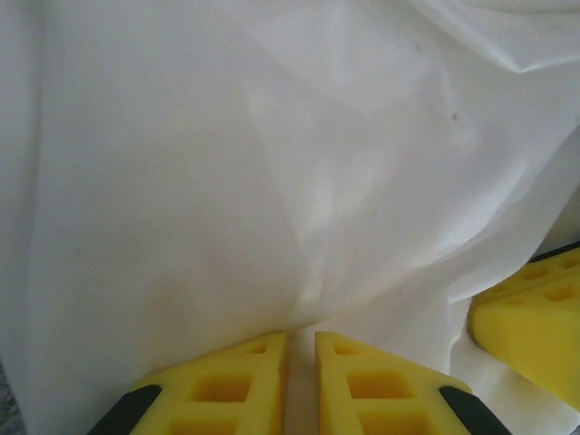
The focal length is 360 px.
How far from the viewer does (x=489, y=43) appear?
0.438 feet

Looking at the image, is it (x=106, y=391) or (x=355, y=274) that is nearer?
(x=106, y=391)

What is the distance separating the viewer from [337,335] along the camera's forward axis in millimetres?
86

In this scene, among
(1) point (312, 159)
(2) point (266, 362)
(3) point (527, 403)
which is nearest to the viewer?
(2) point (266, 362)

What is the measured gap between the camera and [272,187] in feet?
0.320

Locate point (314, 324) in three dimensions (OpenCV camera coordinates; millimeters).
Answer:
(6, 32, 106)

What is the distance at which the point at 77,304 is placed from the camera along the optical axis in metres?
0.079

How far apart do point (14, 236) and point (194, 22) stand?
0.201 ft

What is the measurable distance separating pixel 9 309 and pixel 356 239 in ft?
0.295

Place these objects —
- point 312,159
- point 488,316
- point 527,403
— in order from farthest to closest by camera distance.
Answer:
point 527,403 → point 488,316 → point 312,159

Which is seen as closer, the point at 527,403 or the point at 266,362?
the point at 266,362

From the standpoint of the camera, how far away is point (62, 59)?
0.237ft

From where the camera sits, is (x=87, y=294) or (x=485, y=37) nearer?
(x=87, y=294)

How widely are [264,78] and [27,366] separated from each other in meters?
0.085

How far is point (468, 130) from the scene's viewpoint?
138 millimetres

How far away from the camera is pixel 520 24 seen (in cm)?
14.0

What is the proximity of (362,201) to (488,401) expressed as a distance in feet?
0.329

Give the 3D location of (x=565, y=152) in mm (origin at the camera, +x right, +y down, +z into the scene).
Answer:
(125, -30, 162)

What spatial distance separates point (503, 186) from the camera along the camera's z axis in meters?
0.148

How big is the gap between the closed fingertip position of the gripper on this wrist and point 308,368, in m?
0.008

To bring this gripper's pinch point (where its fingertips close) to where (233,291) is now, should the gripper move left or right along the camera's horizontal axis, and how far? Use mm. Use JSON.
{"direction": "left", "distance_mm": 17}

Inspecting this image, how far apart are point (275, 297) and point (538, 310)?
0.277 ft

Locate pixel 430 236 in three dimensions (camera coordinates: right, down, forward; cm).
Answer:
(4.9, 0.7, 12.7)

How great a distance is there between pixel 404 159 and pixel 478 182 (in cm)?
3.7

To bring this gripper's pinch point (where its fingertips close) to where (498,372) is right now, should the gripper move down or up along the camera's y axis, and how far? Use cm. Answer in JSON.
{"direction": "down", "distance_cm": 2.8}

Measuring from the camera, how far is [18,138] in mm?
72

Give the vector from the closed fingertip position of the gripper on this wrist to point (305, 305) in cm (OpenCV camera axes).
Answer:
(0.2, -0.9, 1.1)
